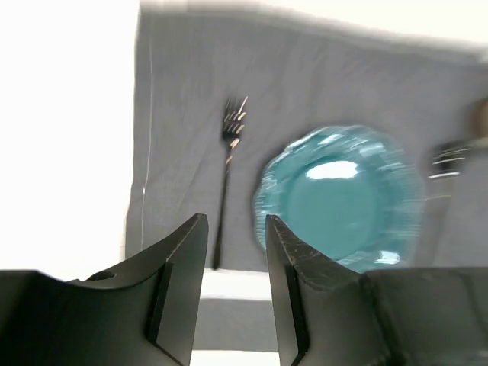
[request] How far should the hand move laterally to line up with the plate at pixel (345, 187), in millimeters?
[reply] 129 millimeters right
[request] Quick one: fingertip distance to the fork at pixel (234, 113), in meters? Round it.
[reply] 0.23 meters
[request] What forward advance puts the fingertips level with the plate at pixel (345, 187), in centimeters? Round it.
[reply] 15 centimeters
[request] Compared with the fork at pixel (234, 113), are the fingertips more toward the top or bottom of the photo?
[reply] bottom
